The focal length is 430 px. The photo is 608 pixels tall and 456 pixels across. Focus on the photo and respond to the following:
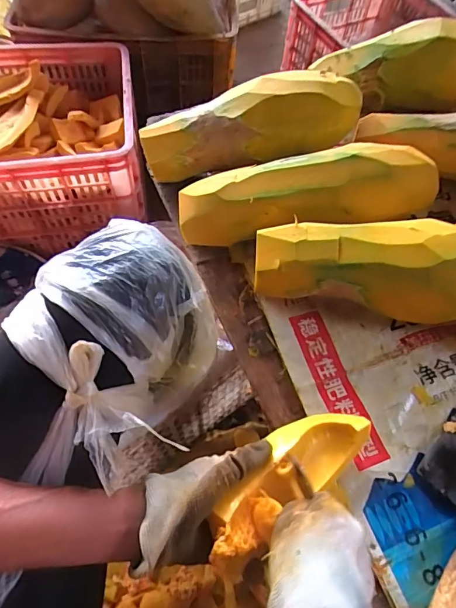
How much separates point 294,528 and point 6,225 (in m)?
0.817

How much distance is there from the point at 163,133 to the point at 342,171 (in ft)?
0.777

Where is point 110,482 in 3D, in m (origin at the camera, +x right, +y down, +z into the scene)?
(-0.091, 0.137, 0.330)

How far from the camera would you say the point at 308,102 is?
0.519 metres

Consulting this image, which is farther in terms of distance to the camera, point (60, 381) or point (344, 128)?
point (344, 128)

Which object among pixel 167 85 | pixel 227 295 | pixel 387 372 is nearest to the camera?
pixel 387 372

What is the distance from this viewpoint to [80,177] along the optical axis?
2.596ft

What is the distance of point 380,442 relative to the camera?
0.451m

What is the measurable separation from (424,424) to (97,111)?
2.981 ft

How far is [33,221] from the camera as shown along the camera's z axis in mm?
879

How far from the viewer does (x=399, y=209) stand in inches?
20.35

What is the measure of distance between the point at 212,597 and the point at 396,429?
393 mm

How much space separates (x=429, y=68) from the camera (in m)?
0.610

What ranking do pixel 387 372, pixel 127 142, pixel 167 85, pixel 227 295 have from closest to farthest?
pixel 387 372, pixel 227 295, pixel 127 142, pixel 167 85

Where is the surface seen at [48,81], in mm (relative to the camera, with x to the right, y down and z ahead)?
(-401, -498, 961)

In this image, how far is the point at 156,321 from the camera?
36.4cm

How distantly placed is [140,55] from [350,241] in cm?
76.9

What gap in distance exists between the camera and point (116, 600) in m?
0.589

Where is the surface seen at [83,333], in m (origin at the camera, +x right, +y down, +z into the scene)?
(-0.113, 0.023, 0.337)

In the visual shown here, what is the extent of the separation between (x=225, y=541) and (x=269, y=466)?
73 mm

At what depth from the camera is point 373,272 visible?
45.1cm

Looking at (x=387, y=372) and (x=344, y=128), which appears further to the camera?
(x=344, y=128)

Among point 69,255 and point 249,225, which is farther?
point 249,225
